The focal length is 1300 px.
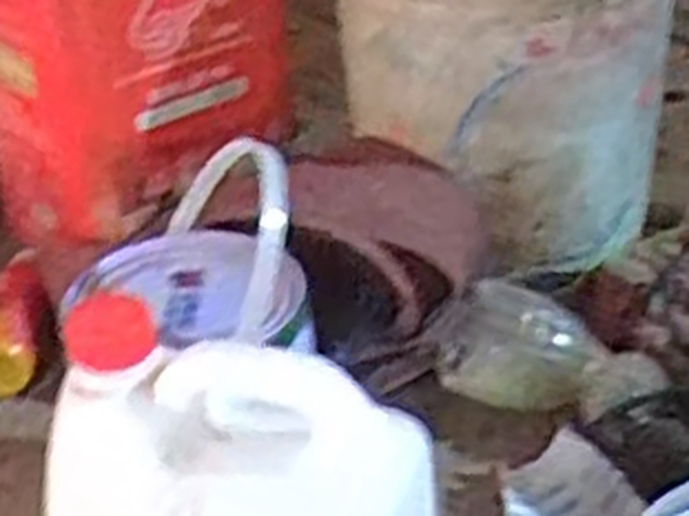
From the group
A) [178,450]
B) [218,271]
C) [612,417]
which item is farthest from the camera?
[612,417]

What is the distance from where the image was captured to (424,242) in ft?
3.733

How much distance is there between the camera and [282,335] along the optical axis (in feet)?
2.707

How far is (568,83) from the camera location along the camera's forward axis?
1.093m

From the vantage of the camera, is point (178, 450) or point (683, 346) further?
point (683, 346)

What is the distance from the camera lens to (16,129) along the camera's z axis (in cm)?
120.5

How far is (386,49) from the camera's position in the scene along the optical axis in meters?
1.092

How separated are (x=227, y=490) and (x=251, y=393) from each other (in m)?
0.051

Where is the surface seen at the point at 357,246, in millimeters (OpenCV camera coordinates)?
(10, -9, 1039)

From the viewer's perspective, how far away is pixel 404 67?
109.8 centimetres

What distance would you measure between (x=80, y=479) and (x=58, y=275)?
1.870 feet

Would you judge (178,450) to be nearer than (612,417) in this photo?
Yes

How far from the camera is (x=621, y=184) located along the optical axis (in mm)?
1191

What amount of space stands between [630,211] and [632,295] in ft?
0.513

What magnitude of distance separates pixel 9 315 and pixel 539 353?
1.446 ft

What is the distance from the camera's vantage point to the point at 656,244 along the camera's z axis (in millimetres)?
1092

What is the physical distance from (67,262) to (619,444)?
523 millimetres

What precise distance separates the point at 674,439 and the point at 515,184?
0.929 feet

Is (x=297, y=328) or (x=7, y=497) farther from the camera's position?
(x=7, y=497)

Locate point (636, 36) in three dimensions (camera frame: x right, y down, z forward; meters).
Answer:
(0.234, -0.178, 1.072)

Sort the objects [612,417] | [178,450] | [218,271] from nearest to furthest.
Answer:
[178,450] < [218,271] < [612,417]

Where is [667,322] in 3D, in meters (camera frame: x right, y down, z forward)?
(0.245, 0.049, 1.012)

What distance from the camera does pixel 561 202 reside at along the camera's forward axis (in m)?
1.126
